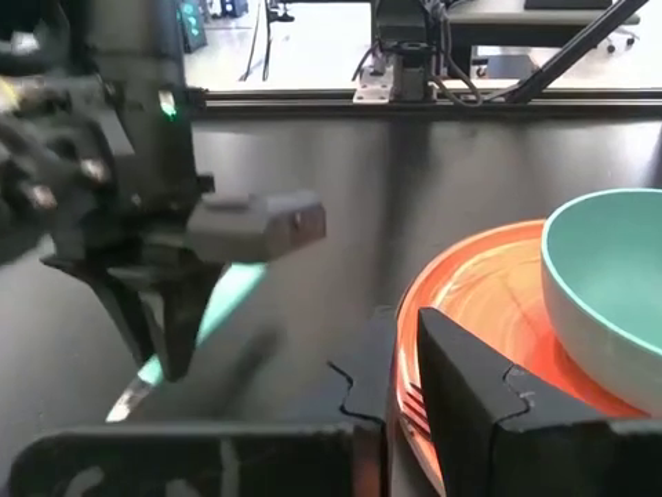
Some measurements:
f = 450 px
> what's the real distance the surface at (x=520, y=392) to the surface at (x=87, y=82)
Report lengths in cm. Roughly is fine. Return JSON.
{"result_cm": 20}
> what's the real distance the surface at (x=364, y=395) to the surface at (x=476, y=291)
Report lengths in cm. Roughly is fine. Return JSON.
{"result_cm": 25}
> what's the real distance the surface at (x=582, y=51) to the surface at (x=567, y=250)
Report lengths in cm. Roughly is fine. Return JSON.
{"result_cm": 41}
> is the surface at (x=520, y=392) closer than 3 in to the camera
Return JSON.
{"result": true}
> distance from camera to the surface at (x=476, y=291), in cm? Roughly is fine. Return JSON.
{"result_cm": 30}
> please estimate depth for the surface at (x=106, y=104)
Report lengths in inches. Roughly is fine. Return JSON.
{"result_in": 7}
